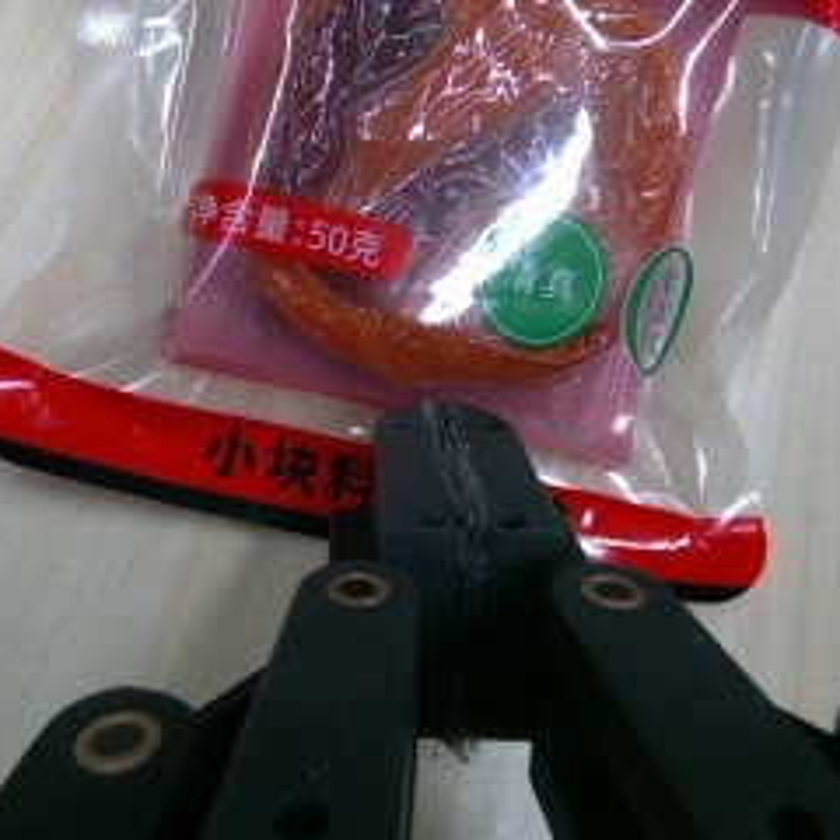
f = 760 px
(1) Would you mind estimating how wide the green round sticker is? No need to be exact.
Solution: around 19 mm
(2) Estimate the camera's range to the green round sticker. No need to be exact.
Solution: around 108 mm
